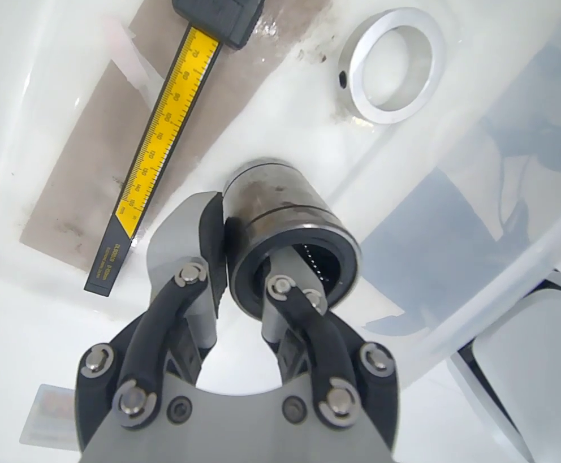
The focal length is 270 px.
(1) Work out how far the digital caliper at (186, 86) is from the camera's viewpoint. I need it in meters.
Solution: Its depth is about 0.113 m.
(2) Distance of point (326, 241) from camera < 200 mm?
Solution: Yes.
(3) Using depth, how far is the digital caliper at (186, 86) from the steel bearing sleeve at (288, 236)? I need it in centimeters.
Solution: ~8.1 cm
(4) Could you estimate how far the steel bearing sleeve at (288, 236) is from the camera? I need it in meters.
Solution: I'd say 0.103 m.
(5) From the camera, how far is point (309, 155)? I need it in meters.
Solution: It's about 0.155 m away.
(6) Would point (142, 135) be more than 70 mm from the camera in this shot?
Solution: Yes.
